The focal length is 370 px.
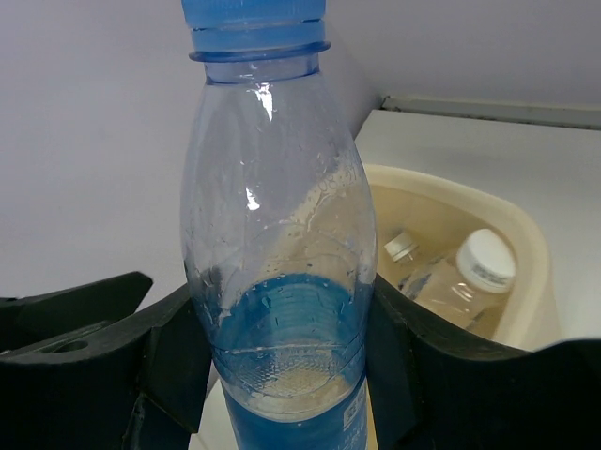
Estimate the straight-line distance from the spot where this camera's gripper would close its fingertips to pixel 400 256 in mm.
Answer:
281

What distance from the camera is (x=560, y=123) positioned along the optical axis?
50.7 centimetres

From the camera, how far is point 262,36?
0.076 m

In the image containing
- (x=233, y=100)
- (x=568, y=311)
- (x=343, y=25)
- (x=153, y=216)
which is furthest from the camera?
(x=343, y=25)

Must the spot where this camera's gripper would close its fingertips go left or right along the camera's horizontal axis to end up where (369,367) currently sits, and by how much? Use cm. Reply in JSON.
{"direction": "right", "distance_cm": 2.7}

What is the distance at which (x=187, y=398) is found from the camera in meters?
0.101

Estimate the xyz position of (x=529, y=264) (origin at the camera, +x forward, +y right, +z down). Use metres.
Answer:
(0.209, 0.129, 0.021)

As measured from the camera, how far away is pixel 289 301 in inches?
3.61

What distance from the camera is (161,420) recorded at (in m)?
0.084

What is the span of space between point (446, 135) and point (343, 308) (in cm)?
58.8

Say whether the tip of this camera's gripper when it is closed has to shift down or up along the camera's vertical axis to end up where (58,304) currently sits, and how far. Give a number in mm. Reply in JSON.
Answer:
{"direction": "down", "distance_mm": 26}

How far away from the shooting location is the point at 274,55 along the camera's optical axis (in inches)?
3.10

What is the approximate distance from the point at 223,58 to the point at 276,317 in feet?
0.201

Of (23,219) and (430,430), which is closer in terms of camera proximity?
(430,430)

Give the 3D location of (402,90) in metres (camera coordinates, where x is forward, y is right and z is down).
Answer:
(0.693, 0.187, -0.258)

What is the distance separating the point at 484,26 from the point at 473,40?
0.029m

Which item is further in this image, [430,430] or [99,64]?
[99,64]

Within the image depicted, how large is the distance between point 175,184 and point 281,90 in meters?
0.503

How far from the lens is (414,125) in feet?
2.158

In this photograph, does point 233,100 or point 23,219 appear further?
point 23,219

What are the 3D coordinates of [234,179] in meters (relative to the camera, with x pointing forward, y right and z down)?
(0.088, -0.016, -0.011)

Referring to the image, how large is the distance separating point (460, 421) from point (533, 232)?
0.193m

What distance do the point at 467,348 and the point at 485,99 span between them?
62.1 centimetres

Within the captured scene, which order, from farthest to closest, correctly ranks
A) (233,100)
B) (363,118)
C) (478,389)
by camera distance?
(363,118), (233,100), (478,389)

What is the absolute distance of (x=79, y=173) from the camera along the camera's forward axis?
0.468 meters

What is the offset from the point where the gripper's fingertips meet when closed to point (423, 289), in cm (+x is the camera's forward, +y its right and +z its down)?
(14.5, 10.1, 3.0)

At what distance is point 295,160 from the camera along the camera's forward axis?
87 mm
